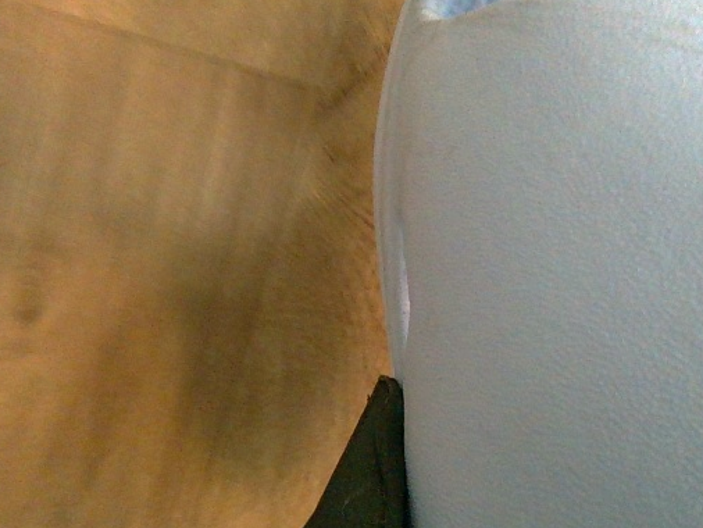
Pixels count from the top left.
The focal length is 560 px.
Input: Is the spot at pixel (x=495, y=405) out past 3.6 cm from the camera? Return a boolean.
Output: True
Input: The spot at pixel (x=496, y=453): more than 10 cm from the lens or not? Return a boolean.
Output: False
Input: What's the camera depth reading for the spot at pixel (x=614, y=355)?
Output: About 6.1 cm
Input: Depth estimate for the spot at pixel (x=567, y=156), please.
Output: About 6.5 cm
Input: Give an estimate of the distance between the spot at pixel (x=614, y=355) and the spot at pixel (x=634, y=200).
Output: About 1.7 cm
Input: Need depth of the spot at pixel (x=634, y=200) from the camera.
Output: About 6.1 cm
